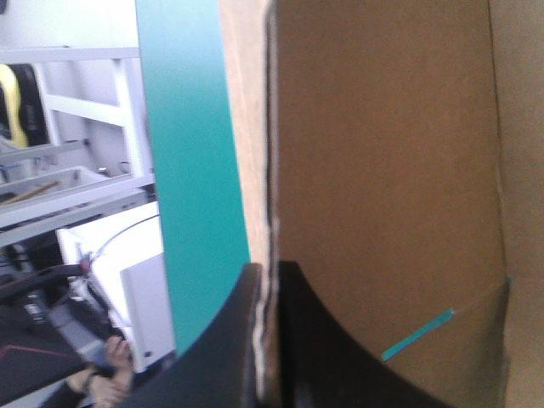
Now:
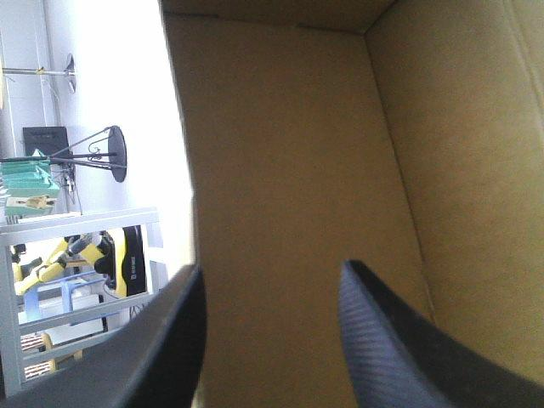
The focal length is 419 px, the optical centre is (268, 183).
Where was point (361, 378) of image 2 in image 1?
on the gripper
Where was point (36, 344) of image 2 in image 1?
out of view
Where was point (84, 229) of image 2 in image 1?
out of view
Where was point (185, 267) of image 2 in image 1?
on the gripper
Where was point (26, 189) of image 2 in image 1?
out of view
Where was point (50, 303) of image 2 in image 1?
out of view
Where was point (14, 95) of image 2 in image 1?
out of view
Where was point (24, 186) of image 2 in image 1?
out of view
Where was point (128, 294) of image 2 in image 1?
[31, 145]
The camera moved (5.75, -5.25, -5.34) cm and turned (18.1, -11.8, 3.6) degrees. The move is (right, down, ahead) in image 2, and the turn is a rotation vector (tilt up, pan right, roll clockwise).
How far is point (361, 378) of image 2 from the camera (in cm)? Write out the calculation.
Match in image 1: it moves with the camera, so can't triangulate
Depth ≈ 9.8 cm
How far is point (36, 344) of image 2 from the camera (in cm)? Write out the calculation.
Match in image 1: out of view, so can't triangulate
Depth ≈ 276.9 cm
